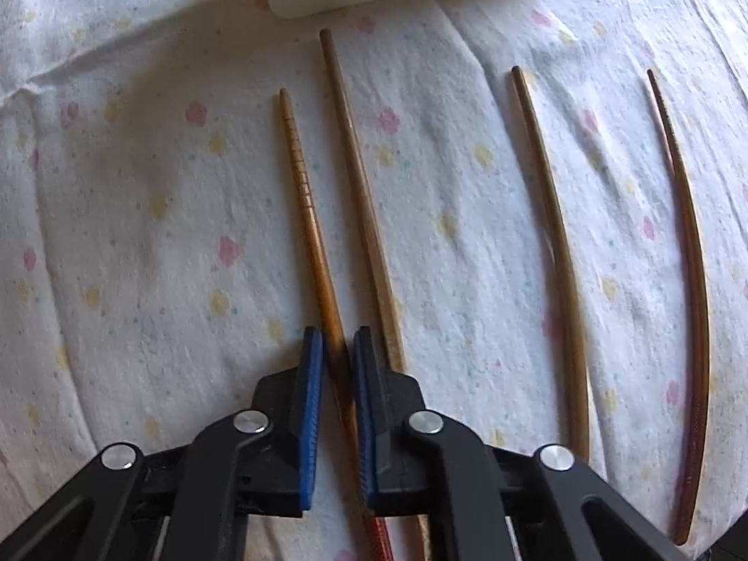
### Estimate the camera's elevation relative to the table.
0.130 metres

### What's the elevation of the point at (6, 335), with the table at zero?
0.000 metres

